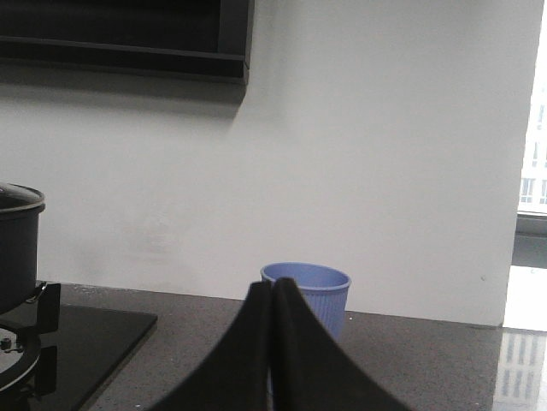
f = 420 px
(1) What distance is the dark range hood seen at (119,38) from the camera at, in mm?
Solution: The depth is 537 mm.
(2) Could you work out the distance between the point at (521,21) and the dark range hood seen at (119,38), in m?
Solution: approx 0.513 m
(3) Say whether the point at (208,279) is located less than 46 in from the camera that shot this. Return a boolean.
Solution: true
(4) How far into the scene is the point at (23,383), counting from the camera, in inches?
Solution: Around 13.8 in.
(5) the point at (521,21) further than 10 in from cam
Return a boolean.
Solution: true
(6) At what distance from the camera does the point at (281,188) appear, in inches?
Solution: That's 23.3 in.
